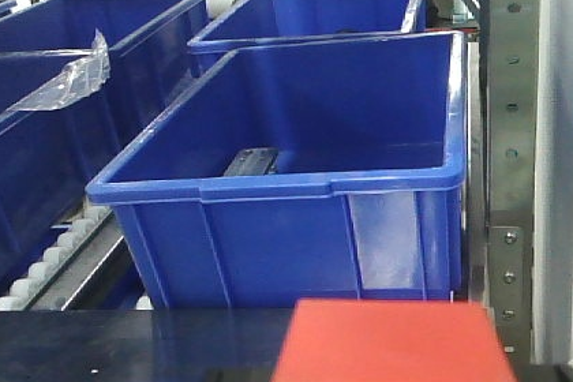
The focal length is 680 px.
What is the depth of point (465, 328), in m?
0.098
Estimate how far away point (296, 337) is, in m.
0.092
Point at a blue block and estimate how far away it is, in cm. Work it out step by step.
Position in the image: (355, 218)
Edges: (90, 183), (466, 164)
Span in the image = sqrt((466 - 90)^2 + (183 - 164)^2) = 376 px
Real span: about 34.6 cm
Depth = focal length * real span / span in the image = 680 * 34.6 / 376 = 62.6 cm
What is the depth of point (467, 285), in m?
0.677
